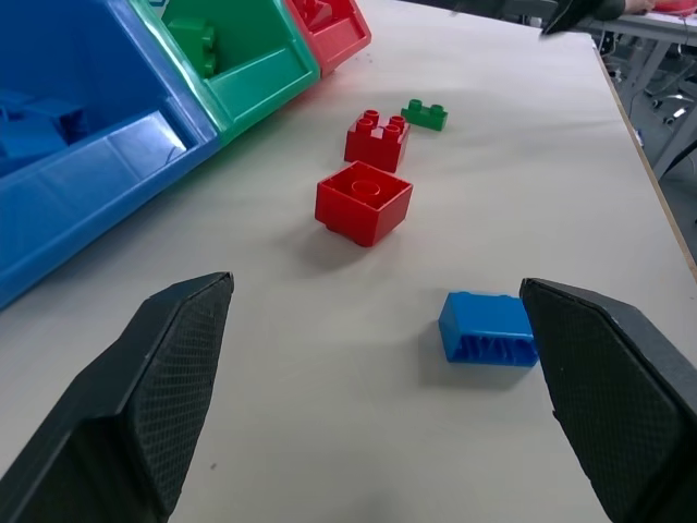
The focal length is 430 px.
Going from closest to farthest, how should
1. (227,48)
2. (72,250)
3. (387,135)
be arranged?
(72,250), (387,135), (227,48)

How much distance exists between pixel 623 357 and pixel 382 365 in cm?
9.0

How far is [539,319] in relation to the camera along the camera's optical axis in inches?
3.70

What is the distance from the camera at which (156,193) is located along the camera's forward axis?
16.5cm

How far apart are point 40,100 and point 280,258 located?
0.14 m

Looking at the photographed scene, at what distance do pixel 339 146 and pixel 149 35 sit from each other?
122mm

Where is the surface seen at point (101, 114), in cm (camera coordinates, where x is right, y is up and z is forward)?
(-11.3, 6.9, 19.6)

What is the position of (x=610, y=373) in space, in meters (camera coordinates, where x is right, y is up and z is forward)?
(0.043, -0.018, 0.070)

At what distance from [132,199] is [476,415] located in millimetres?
140

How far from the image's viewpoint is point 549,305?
90 millimetres

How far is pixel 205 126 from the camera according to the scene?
7.43 inches

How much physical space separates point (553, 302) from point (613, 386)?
0.02 meters

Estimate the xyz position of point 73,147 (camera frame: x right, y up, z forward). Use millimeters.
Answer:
(-92, 39, 143)

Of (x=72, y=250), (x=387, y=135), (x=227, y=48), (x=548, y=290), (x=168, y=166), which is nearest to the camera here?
(x=548, y=290)

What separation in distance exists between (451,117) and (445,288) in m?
0.20

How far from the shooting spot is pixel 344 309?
0.17 meters

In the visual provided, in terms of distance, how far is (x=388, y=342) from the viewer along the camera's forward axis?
15.7 cm

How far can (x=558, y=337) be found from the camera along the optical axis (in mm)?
86

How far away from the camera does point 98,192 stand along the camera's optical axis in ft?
0.48

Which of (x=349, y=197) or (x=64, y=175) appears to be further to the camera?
(x=349, y=197)

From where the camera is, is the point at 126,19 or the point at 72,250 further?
the point at 126,19

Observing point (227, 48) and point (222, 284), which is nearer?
point (222, 284)

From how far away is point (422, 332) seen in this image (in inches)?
6.38
